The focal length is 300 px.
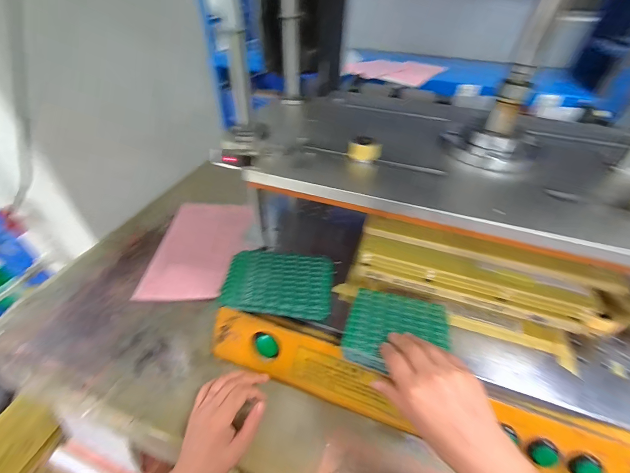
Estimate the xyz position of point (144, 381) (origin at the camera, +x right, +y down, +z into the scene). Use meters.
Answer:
(-0.248, 0.211, 0.432)

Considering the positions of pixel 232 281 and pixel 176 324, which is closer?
pixel 232 281

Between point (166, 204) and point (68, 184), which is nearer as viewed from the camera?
point (68, 184)

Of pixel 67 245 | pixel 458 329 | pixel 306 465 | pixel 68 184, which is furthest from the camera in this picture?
pixel 67 245

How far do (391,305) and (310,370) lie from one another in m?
0.146

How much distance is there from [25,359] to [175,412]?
254 millimetres

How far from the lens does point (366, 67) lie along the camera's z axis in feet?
4.918

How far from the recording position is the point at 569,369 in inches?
15.15

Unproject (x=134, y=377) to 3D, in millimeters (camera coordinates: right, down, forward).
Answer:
(-265, 207, 434)

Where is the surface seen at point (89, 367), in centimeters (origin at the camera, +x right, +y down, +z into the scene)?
(-33.6, 19.5, 44.1)

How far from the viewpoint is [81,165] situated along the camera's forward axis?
59.2 centimetres

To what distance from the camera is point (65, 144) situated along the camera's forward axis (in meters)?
0.542

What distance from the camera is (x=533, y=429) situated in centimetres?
35.2

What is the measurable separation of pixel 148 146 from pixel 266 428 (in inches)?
25.97

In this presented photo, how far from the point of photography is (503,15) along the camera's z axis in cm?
129.8

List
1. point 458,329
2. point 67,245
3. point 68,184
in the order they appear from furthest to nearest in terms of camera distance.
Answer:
point 67,245, point 68,184, point 458,329

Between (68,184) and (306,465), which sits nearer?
(306,465)

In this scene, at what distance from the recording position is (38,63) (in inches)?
17.18

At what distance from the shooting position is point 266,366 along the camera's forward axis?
44.0 centimetres

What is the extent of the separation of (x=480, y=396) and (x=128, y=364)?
1.550ft

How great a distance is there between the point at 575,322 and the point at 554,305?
0.140 ft

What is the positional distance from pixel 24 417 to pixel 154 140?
0.868 m

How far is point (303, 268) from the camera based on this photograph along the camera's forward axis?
17.41 inches
